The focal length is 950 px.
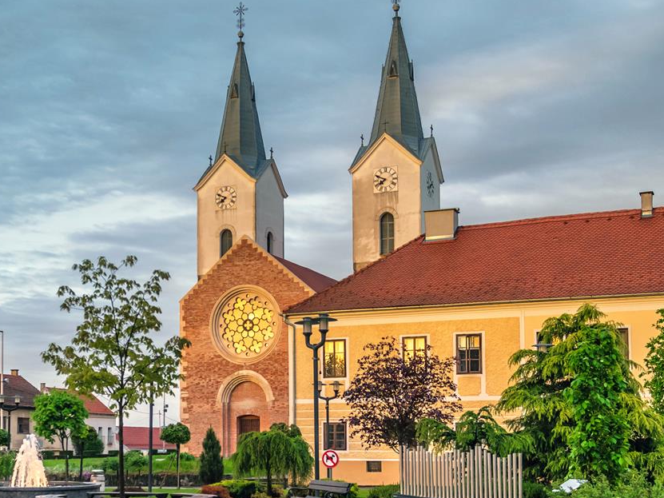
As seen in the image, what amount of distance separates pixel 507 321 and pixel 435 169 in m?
21.8

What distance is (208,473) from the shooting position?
31529mm

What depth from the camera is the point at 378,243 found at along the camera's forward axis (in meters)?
54.1

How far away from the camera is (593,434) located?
16023mm

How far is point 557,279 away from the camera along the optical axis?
37227 millimetres

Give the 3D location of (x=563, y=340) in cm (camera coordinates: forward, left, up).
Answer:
(2175, -525, -211)

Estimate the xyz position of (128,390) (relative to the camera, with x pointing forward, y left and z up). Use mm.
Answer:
(21115, 4638, -3216)

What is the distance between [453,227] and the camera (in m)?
42.2

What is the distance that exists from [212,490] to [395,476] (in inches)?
503

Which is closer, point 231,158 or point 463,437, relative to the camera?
point 463,437

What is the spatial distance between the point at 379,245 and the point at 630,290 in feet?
66.7

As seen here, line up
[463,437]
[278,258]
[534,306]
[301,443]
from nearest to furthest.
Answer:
[463,437]
[301,443]
[534,306]
[278,258]

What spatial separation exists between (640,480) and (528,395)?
345 inches

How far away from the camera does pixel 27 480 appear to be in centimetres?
2443

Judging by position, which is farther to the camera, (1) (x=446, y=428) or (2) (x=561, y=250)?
(2) (x=561, y=250)

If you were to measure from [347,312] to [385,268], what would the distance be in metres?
3.20

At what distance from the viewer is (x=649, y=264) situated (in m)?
36.7

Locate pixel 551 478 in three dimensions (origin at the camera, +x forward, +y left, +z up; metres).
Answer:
(20.72, -4.81, -5.03)

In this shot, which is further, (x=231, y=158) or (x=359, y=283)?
(x=231, y=158)

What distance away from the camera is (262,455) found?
27.9 m

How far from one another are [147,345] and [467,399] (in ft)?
61.7

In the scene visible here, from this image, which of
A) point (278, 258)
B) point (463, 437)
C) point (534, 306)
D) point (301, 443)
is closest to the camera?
point (463, 437)

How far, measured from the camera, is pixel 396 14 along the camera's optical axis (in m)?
57.9
